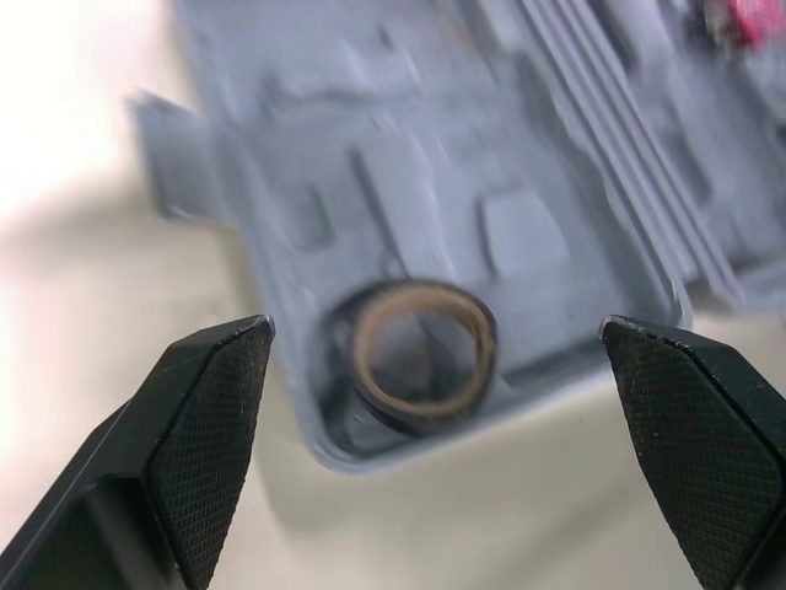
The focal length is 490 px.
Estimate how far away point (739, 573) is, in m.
0.063
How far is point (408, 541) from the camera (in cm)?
12.9
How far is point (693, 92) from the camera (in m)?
0.180
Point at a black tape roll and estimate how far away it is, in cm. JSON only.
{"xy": [397, 300], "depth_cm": 13.6}
